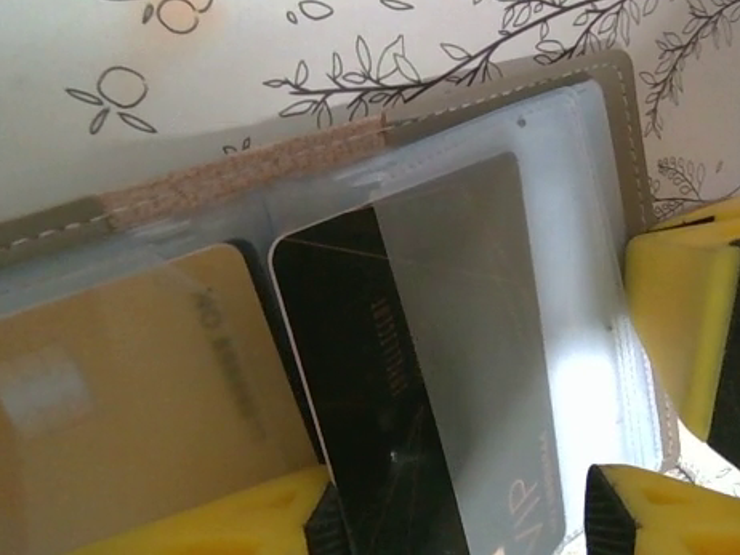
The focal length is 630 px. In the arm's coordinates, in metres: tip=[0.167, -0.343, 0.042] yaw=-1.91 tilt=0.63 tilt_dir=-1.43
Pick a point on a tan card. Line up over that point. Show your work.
Tan card: at (88, 410)
Going straight down, the gripper lands at: (435, 463)
Error right in the picture ≈ -0.048 m
Error up in the picture ≈ 0.018 m
Picture right, in the arm's axes = (cos(yaw), sin(yaw)) = (cos(-1.91), sin(-1.91)) = (-0.333, -0.943)
Picture up, in the arm's axes = (-sin(yaw), cos(yaw)) = (0.943, -0.333)
Move = error right × picture right + error up × picture up = -0.048 × (-0.333, -0.943) + 0.018 × (0.943, -0.333) = (0.033, 0.039) m
New position = tip + move = (0.167, -0.343) + (0.033, 0.039) = (0.200, -0.304) m
Length of the move = √(0.033² + 0.039²) = 0.051 m
Already lined up (within 0.02 m)? 0.051 ≥ 0.02, so no
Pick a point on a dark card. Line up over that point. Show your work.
Dark card: at (425, 410)
Going straight down, the gripper lands at: (435, 463)
Error right in the picture ≈ -0.001 m
Error up in the picture ≈ 0.009 m
Picture right, in the arm's axes = (cos(yaw), sin(yaw)) = (cos(-1.91), sin(-1.91)) = (-0.333, -0.943)
Picture up, in the arm's axes = (-sin(yaw), cos(yaw)) = (0.943, -0.333)
Move = error right × picture right + error up × picture up = -0.001 × (-0.333, -0.943) + 0.009 × (0.943, -0.333) = (0.009, -0.002) m
New position = tip + move = (0.167, -0.343) + (0.009, -0.002) = (0.176, -0.345) m
Length of the move = √(0.009² + (-0.002)²) = 0.009 m
Already lined up (within 0.02 m)? 0.009 < 0.02, so yes
